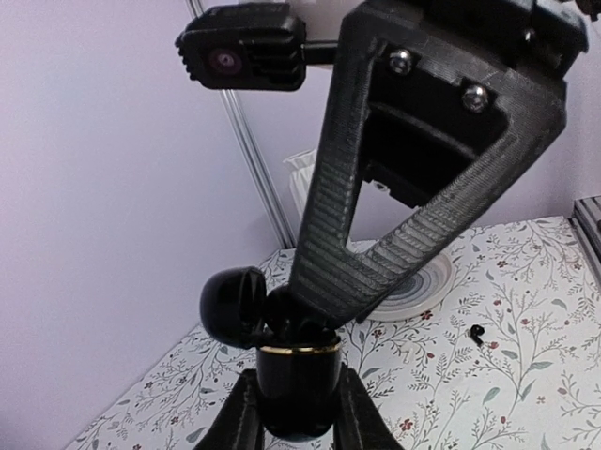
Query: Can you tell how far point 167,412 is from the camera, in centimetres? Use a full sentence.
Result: Along the camera's viewing axis, point 167,412 is 39.6 centimetres out.
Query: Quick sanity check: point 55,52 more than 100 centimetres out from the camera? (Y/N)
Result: N
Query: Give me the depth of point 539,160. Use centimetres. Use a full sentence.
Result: Point 539,160 is at a depth of 50.9 centimetres.
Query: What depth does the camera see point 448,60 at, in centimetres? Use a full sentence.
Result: Point 448,60 lies at roughly 6.7 centimetres from the camera.
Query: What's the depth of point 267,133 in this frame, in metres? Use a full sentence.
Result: The distance between the lens and point 267,133 is 0.795 metres.
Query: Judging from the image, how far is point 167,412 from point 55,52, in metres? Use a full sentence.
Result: distance from point 167,412 to point 55,52 is roughly 0.653 metres
